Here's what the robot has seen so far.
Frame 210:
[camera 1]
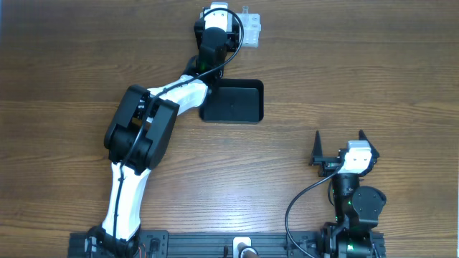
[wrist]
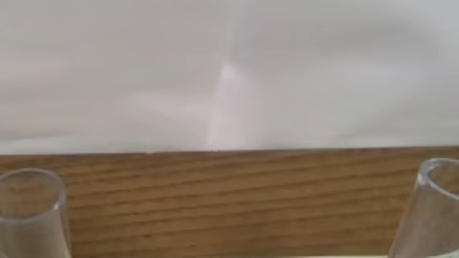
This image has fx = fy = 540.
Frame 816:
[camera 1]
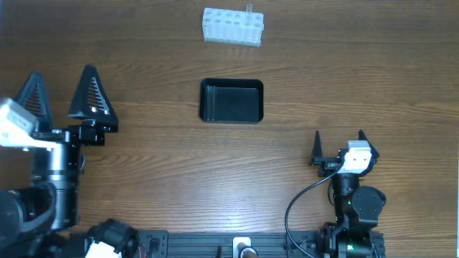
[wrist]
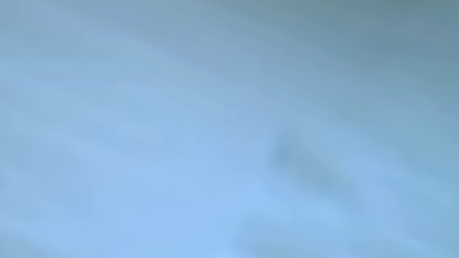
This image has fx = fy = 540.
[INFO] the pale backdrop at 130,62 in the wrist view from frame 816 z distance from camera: 621 mm
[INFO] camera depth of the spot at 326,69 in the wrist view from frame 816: 690 mm
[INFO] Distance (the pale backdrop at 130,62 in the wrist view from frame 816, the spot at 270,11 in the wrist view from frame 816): 174 mm
